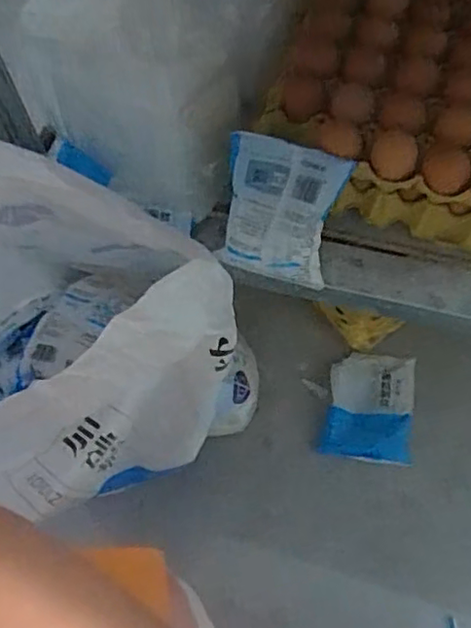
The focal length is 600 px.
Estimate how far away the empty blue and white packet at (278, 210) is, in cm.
56.8
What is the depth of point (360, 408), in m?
0.750
